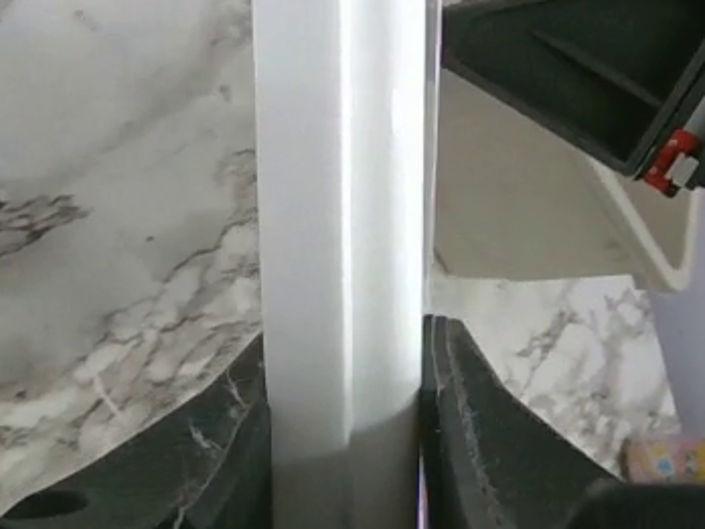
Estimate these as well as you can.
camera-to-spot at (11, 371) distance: 0.331 m
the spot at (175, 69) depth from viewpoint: 0.410 m
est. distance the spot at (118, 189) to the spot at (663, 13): 0.232 m
